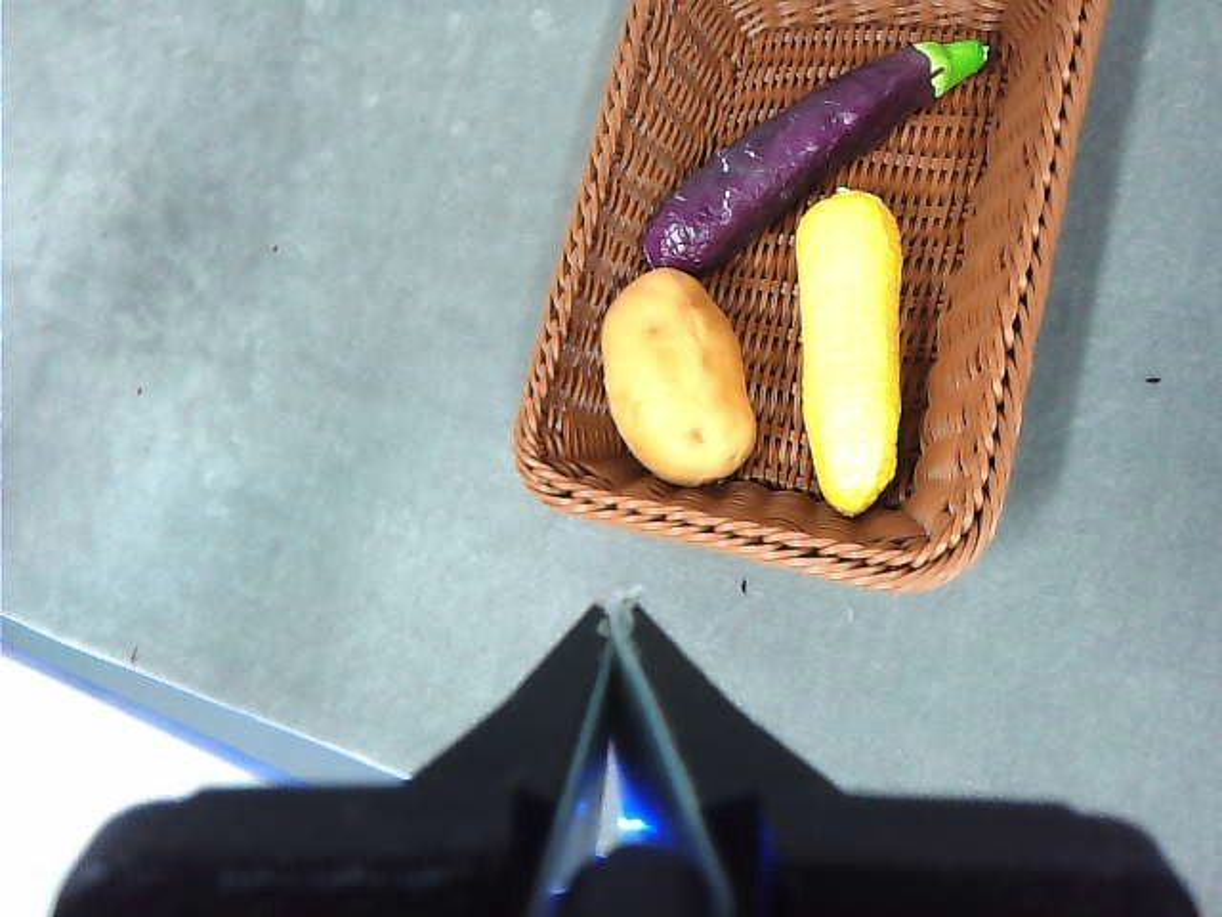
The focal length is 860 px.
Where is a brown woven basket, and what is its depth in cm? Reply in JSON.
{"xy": [974, 176], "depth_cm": 37.5}
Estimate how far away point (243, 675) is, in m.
0.45
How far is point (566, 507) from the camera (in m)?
0.35
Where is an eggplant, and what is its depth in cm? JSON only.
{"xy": [757, 176], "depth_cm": 36.1}
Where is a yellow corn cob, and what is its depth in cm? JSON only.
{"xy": [850, 256], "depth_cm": 34.0}
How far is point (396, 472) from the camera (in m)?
0.45
